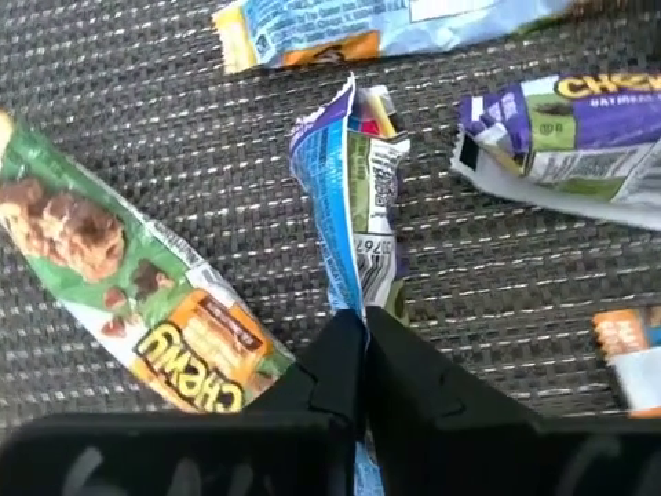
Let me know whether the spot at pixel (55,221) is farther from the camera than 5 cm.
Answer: Yes.
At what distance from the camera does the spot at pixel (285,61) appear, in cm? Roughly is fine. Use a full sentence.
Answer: The spot at pixel (285,61) has a depth from the camera of 13 cm.
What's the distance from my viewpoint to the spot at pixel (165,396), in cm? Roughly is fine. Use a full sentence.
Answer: In camera coordinates, the spot at pixel (165,396) has a depth of 11 cm.
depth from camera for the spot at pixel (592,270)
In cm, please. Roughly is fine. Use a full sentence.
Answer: Along the camera's viewing axis, the spot at pixel (592,270) is 12 cm out.
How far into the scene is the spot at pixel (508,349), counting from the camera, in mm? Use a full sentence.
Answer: In this image, the depth of the spot at pixel (508,349) is roughly 120 mm.
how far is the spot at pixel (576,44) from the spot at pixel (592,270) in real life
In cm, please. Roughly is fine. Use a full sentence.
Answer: In the real scene, the spot at pixel (592,270) and the spot at pixel (576,44) are separated by 7 cm, point to point.
